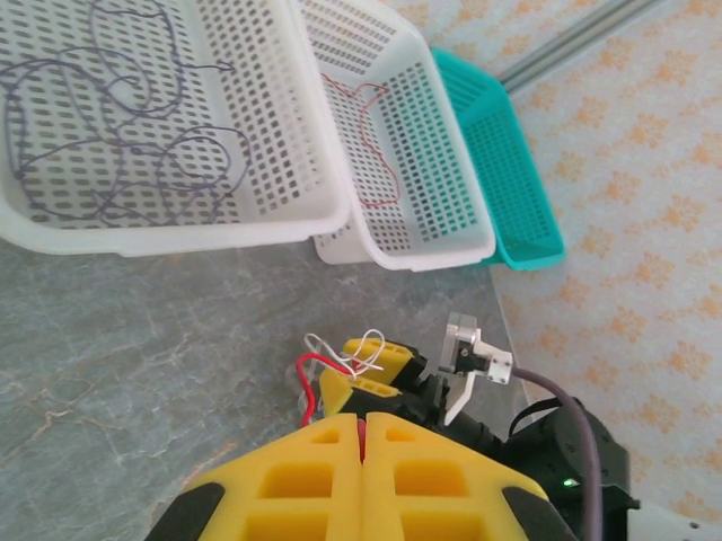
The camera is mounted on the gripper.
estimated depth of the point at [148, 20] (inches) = 16.7
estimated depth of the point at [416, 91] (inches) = 24.7
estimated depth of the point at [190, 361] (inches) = 14.1
